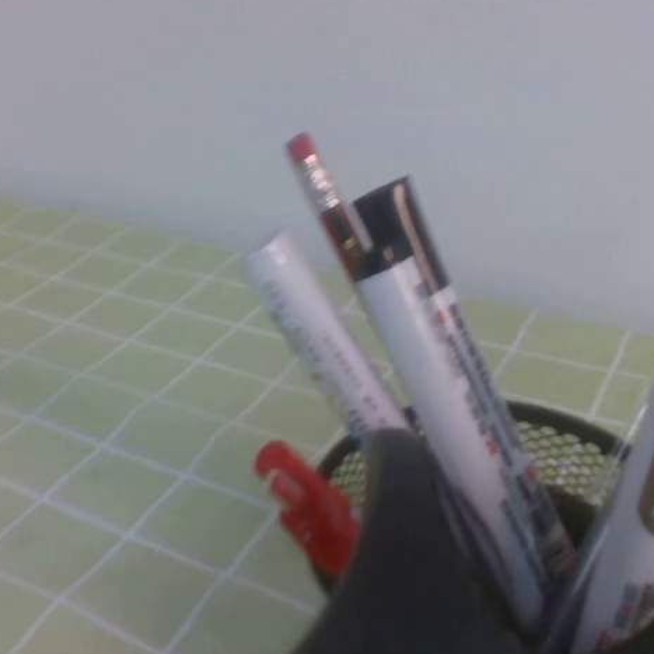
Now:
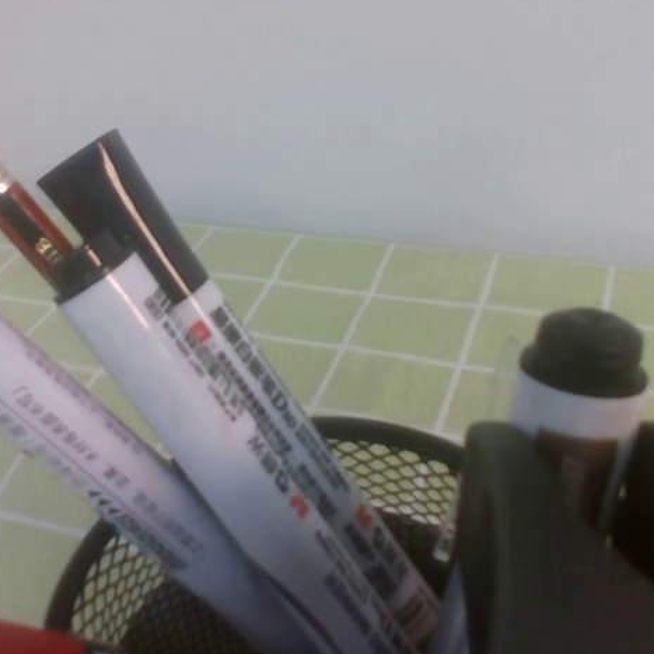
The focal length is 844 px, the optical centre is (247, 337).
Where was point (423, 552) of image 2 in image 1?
[569, 513]
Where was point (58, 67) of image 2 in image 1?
[267, 127]
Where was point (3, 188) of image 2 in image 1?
[335, 202]
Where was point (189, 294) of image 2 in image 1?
[436, 292]
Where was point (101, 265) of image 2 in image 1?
[389, 260]
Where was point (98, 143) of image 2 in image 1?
[396, 184]
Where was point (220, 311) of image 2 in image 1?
[454, 307]
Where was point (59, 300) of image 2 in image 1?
[356, 279]
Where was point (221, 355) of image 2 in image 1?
[451, 336]
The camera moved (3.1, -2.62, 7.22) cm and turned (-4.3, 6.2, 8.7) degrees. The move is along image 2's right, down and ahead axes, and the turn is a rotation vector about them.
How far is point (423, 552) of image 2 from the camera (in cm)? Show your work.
Same point in image 1: (569, 513)
Lens distortion: small
Without the rotation = (569, 513) rotated by (4.3, -6.2, -8.7) degrees = (483, 402)
Shift in y = 402 - 552 = -150 px
Pixels from centre = 402 - 337 = 65 px
Depth = (focal length × move down - pixels from centre × move ahead) / shift = (844 × (-2.62) - 65 × 7.22) / (-150) = (-2211.28 - 469.3) / (-150) = -2680.58 / (-150) = 17.9 cm
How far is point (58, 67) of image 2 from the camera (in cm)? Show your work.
Same point in image 1: (267, 127)
Lens distortion: small
Without the rotation = (267, 127) rotated by (4.3, -6.2, -8.7) degrees = (137, 64)
Shift in x = 137 - 58 = 79 px
Pixels from centre = 137 - 247 = -110 px
Depth = (focal length × move right - pixels from centre × move ahead) / shift = (844 × 3.1 - (-110) × 7.22) / 79 = (2616.4 - (-794.2)) / 79 = 3410.6 / 79 = 43.2 cm
